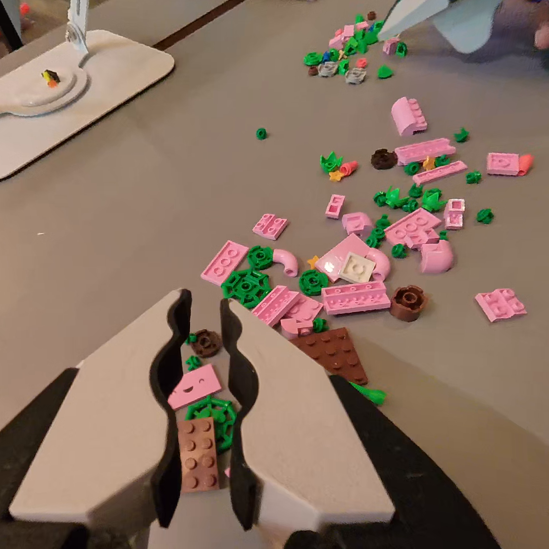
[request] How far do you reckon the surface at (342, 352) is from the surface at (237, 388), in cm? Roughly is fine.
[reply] 10 cm or so.
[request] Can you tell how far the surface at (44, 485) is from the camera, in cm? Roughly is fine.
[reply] I'd say 6 cm.
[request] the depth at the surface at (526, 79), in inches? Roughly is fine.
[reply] Maybe 13 in.
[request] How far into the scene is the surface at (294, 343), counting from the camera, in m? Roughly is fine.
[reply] It's about 0.20 m away.
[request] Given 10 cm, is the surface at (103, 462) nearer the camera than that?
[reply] yes
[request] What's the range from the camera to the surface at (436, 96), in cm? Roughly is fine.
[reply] It's roughly 34 cm from the lens.
